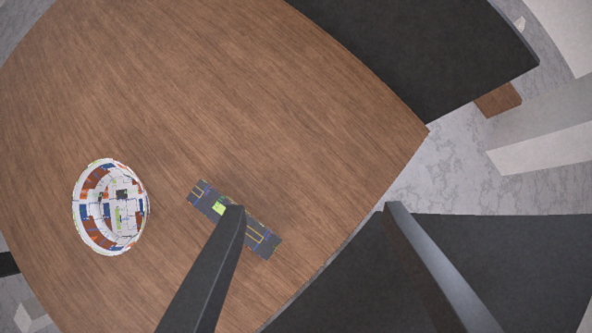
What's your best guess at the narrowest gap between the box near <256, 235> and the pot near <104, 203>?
74 mm
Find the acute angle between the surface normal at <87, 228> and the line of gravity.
72°
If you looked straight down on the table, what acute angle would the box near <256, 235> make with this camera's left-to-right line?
36°
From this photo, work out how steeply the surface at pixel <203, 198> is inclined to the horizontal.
0°
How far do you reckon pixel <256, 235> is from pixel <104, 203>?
342 mm
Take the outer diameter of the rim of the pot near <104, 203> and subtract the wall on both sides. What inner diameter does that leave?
173 mm
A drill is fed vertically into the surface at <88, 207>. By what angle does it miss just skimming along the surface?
21°
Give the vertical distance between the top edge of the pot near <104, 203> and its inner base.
71 mm
